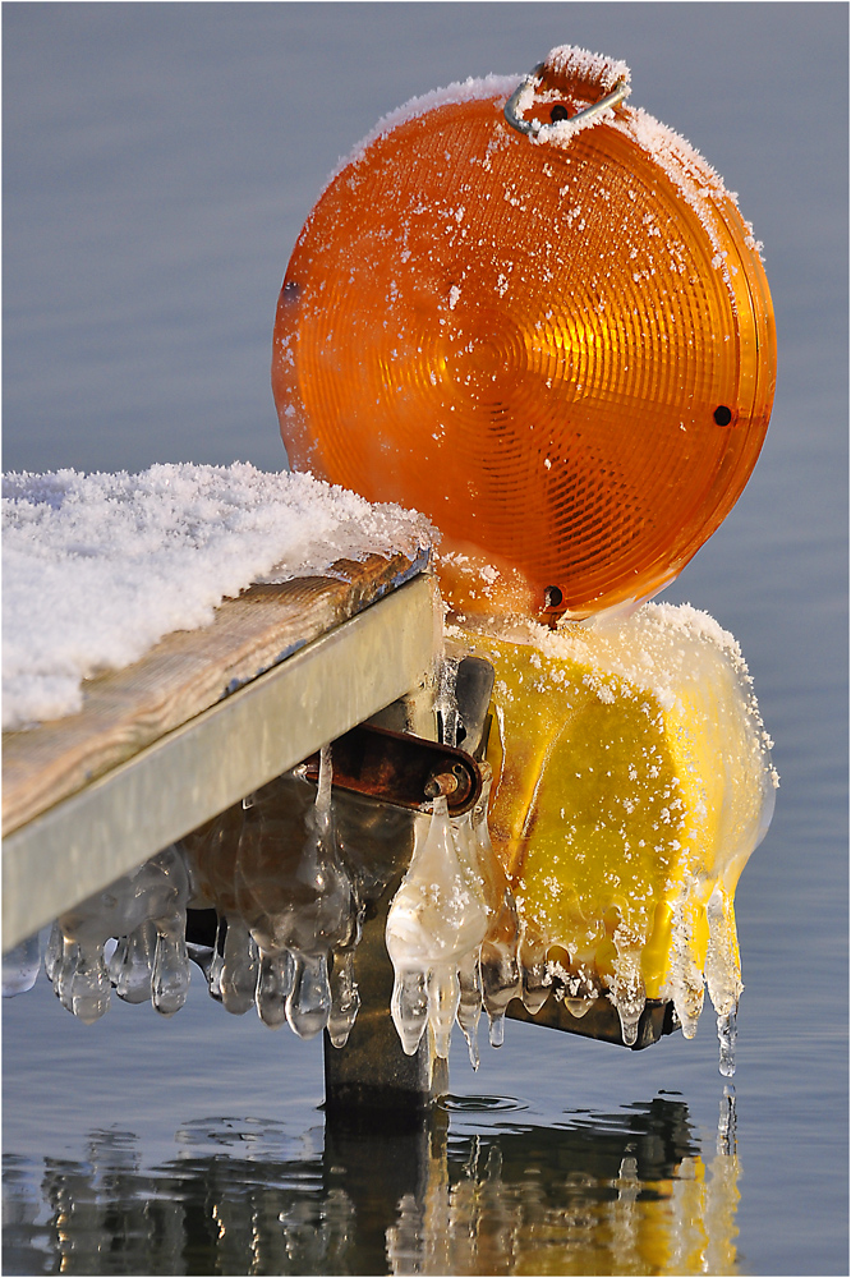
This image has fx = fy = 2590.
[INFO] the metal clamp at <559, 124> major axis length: 1.7 inches.
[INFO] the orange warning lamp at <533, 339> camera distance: 35.6 inches.
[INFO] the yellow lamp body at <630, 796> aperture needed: 3.9 inches.
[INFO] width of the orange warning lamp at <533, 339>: 7.0 inches.
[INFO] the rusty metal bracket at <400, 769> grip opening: 1.0 inches.
